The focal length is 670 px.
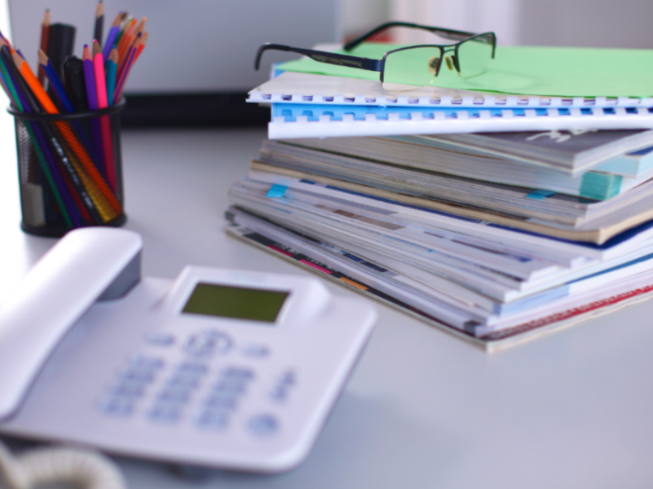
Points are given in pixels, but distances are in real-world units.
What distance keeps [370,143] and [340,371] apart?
0.29 m

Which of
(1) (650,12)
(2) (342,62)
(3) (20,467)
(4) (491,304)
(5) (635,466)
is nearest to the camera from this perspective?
(3) (20,467)

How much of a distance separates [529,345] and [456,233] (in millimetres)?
100

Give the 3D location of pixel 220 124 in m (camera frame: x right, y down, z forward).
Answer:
(-0.16, -0.18, 1.00)

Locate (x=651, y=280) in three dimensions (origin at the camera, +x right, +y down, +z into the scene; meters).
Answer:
(0.26, 0.03, 0.54)

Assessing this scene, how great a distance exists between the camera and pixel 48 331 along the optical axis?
0.32 m

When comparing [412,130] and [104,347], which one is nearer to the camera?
[104,347]

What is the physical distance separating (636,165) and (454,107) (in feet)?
0.43

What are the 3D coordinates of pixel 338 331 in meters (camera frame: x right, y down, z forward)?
(0.01, 0.05, 0.35)

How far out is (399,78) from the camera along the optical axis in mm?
578

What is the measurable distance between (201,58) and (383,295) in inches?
22.7

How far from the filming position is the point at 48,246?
609 millimetres

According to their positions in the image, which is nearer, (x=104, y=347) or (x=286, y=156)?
(x=104, y=347)

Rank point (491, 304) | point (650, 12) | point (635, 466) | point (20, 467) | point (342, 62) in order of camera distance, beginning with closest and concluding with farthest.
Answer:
1. point (20, 467)
2. point (635, 466)
3. point (491, 304)
4. point (342, 62)
5. point (650, 12)

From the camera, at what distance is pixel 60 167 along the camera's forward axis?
58 cm

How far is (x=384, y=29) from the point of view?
82 centimetres

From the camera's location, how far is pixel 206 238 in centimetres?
63

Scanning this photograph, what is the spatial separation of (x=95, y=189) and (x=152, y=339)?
0.30m

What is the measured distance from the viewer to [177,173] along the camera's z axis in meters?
0.82

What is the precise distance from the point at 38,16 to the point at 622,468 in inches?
35.8

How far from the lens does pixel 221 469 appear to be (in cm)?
29

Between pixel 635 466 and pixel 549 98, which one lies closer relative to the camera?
pixel 635 466

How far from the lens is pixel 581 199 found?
48 cm
